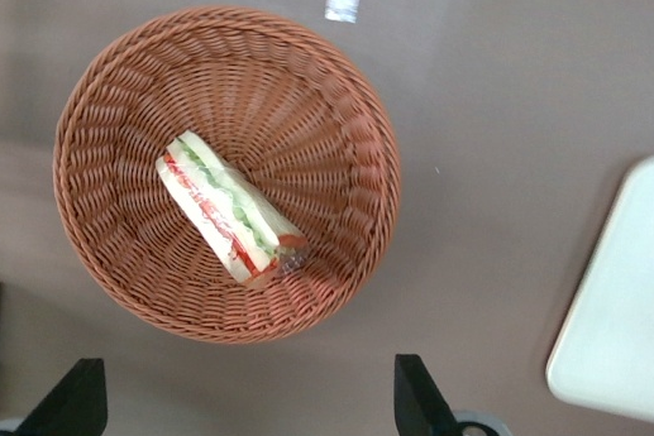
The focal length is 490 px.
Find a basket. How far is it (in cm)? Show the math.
Pixel: (272, 95)
Edge pixels: (55, 174), (399, 174)
Span in the image = 399 − 55 = 344 px
Physical span ≈ 29.0 cm
Distance = focal length × physical span ÷ span in the image = 490 × 29.0 ÷ 344 = 41.3 cm
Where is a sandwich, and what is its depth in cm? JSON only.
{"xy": [258, 245], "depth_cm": 36.2}
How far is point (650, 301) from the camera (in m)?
0.492
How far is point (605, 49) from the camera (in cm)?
43.8
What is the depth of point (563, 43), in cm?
43.7
